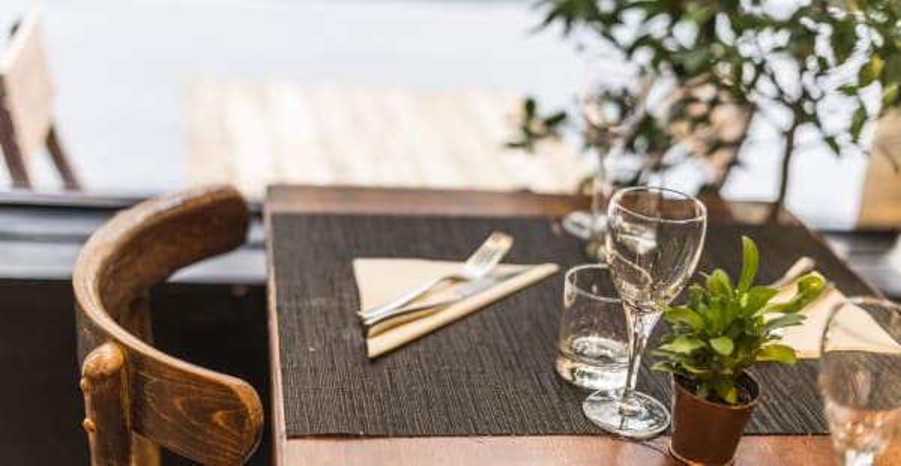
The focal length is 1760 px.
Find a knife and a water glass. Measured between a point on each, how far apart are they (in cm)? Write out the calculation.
Knife: at (433, 305), depth ≈ 137.0 cm
Water glass: at (592, 331), depth ≈ 130.7 cm
Offset in the image plane ≈ 12.0 cm
Depth offset = 137.0 − 130.7 = 6.3 cm
Total distance = √(offset in the image plane² + depth offset²) = √(12.0² + 6.3²) = 13.6 cm
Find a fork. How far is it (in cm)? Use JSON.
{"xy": [463, 274], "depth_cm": 143.6}
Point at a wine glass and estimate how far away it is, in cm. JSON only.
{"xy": [646, 286], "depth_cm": 122.7}
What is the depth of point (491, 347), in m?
1.328
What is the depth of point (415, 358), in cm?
130.2
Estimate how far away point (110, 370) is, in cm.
115.1
